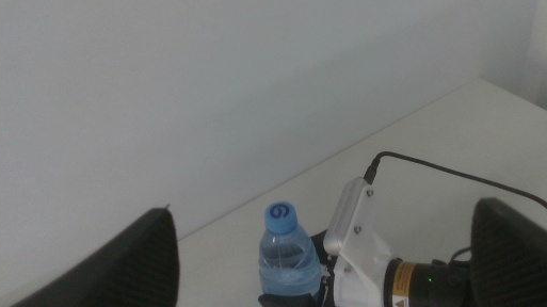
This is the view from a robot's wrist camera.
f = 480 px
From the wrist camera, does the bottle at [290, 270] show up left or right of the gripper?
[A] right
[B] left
[B] left
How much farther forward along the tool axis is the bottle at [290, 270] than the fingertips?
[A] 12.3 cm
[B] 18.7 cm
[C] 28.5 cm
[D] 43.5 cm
[C] 28.5 cm
